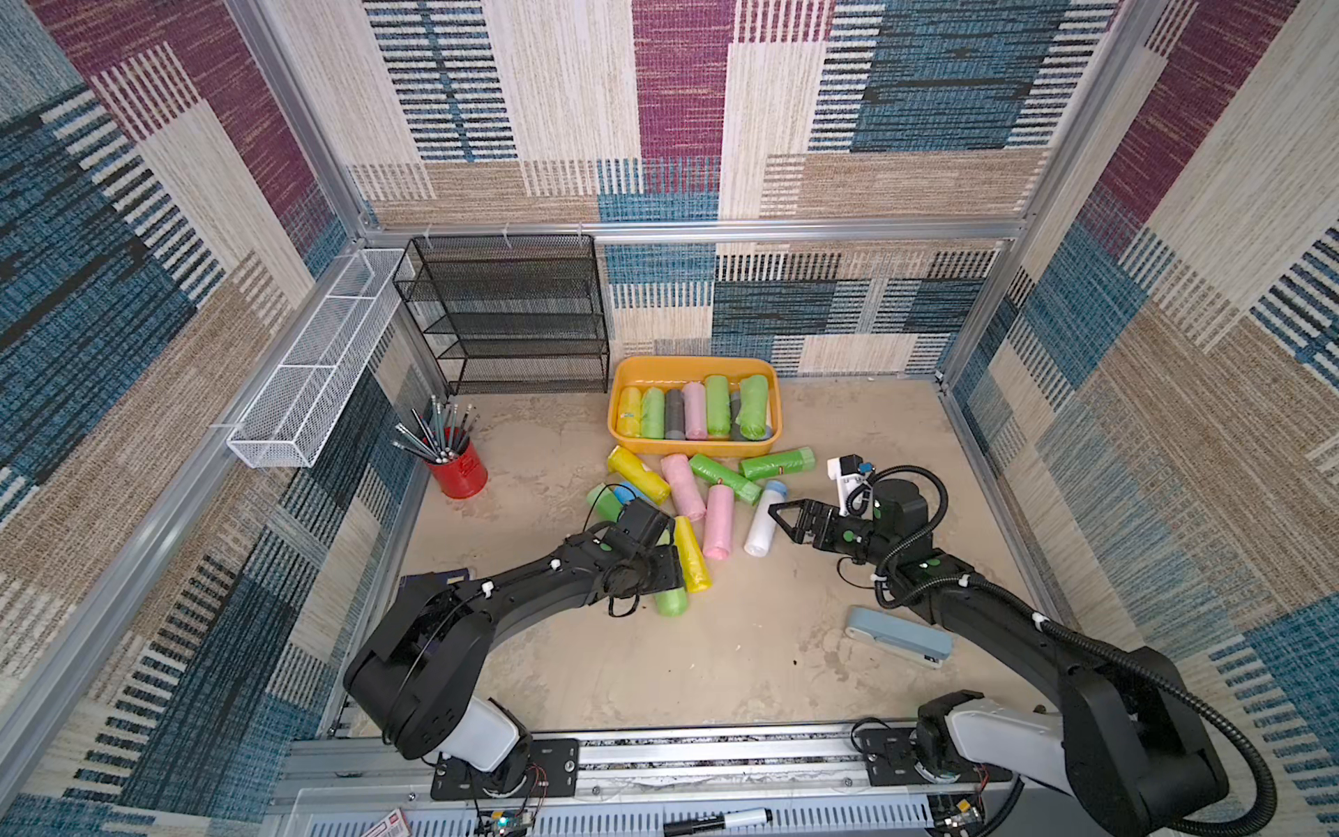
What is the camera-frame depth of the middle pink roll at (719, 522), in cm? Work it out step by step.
Edges: (719, 485), (719, 559)
Real size: about 14.1 cm
Size in the image = 559 - 485 = 74 px
Focal length: about 530 px
Distance from the camera = focal length * real size / size in the image = 530 * 14.1 / 74 = 101.0 cm
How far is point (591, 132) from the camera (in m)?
0.83
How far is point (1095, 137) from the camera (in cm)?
82.3
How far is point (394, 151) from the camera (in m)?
0.85
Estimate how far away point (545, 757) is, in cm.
75.5
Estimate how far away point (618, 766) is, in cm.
76.0
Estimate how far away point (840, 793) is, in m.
0.73
